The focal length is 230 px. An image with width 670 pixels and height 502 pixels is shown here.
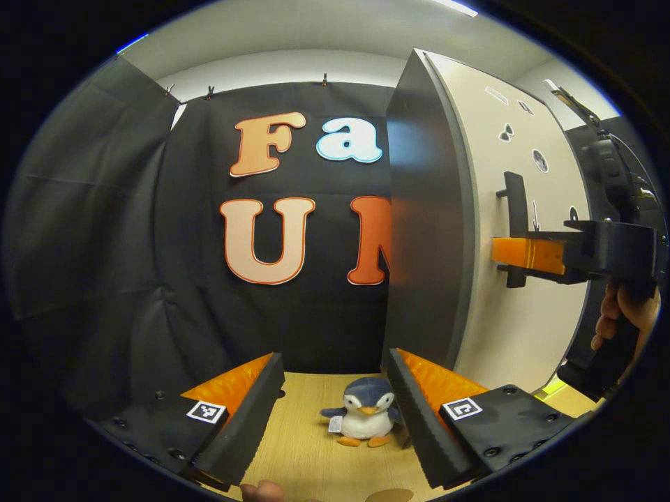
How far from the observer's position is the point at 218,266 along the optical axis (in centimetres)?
68.0

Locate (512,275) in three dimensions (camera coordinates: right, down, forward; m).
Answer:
(0.196, 0.029, 0.188)

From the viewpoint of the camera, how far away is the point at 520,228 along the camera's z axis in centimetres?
18.2

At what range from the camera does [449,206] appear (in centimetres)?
27.1

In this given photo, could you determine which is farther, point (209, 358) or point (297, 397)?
point (209, 358)

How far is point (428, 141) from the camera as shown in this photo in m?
0.315

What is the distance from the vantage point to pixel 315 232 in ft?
2.160

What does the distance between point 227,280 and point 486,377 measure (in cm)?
75.8

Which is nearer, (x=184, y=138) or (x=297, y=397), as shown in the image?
(x=297, y=397)

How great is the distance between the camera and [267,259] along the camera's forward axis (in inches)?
26.42

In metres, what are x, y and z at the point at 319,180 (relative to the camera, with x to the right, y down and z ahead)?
(-0.048, -0.246, 0.656)

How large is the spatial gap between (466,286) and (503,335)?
11.4 cm

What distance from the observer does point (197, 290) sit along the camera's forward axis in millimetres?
674

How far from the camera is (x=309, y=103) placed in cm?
67.0

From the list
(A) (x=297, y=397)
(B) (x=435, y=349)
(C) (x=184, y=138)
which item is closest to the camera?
(B) (x=435, y=349)

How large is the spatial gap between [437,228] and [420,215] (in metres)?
0.078

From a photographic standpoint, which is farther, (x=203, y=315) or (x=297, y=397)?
(x=203, y=315)

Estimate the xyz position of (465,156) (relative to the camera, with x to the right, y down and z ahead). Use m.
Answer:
(0.169, -0.139, 0.230)

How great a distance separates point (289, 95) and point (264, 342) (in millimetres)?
1062

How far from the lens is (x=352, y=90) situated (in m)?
0.671

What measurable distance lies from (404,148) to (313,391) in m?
0.802

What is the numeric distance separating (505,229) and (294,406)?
2.207ft

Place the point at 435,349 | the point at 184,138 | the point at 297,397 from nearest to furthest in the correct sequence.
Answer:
the point at 435,349
the point at 297,397
the point at 184,138
